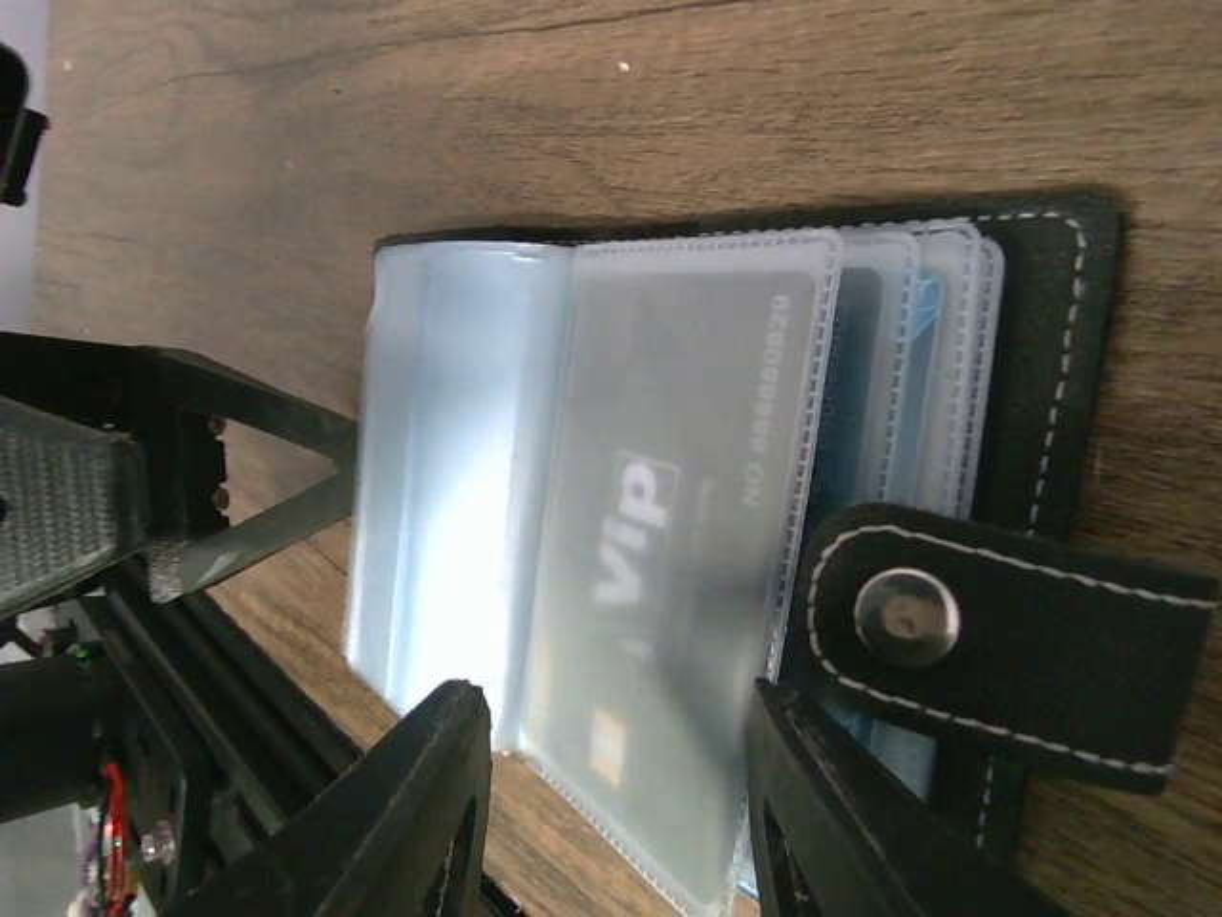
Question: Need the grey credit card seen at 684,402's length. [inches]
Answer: Somewhere around 3.4 inches.

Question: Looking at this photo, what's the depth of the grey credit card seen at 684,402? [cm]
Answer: I'd say 11.0 centimetres.

